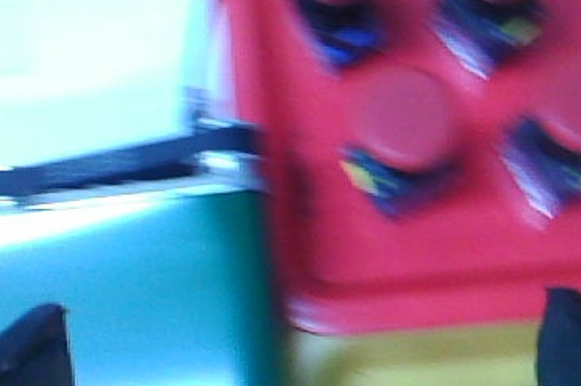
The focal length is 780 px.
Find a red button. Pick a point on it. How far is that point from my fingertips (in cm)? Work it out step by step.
Where the fingertips would meet: at (319, 358), depth: about 11.7 cm
Red button: at (406, 120), depth: about 27.3 cm
Forward = object depth - fingertip depth = 27.3 - 11.7 = 15.6 cm
Right of the fingertips: about 3.4 cm
Down from the fingertips: about -4.0 cm
Total distance = sqrt(forward^2 + right^2 + down^2) = sqrt(15.6^2 + 3.4^2 + (-4.0)^2) = 16.5 cm
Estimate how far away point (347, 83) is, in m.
0.36
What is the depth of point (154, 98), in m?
0.37
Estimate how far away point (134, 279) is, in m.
0.27
